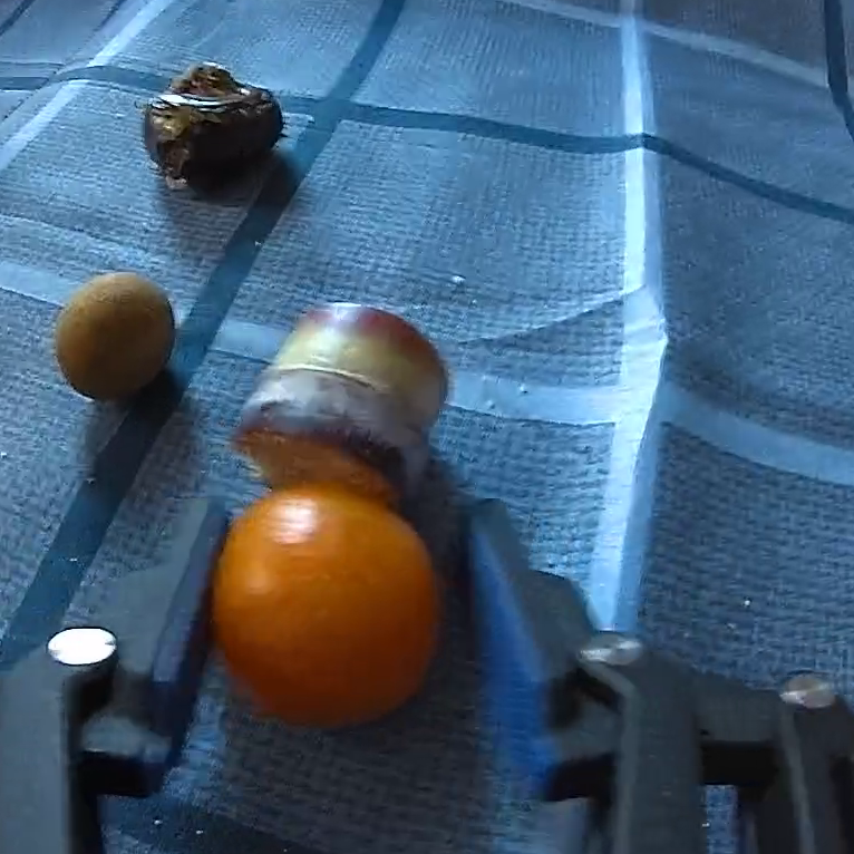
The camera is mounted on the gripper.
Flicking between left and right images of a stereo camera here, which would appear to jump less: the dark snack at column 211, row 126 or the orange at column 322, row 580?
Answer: The dark snack.
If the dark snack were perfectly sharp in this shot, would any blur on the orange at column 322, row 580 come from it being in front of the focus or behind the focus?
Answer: In front of the focus.
